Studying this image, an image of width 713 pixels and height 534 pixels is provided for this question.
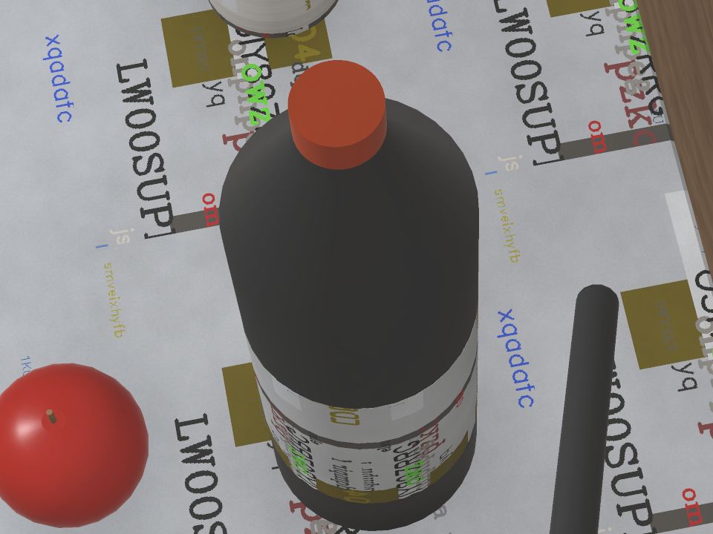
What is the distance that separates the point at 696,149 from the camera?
5.654 feet

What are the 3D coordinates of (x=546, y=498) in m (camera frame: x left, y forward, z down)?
(-0.081, 0.970, 0.098)

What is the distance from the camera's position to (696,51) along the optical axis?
1756 millimetres

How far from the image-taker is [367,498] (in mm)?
924

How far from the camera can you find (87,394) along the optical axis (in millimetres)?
934

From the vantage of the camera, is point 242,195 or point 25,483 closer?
point 242,195

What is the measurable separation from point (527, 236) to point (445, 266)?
0.268 metres

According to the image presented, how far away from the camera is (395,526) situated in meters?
0.966

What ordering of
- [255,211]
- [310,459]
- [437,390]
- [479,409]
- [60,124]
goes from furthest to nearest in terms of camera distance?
[60,124]
[479,409]
[310,459]
[437,390]
[255,211]

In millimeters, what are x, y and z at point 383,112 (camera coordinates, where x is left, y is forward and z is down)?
(-8, 697, -47)

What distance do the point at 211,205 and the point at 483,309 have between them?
0.132m

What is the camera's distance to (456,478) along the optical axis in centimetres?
95.8

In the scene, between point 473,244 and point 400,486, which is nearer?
point 473,244

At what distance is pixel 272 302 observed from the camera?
757 millimetres

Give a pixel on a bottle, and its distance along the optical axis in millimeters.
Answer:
[359, 297], 745 millimeters

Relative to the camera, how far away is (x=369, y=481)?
0.905 m

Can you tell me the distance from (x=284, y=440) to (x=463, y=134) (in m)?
0.203

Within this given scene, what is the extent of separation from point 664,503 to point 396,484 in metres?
0.127
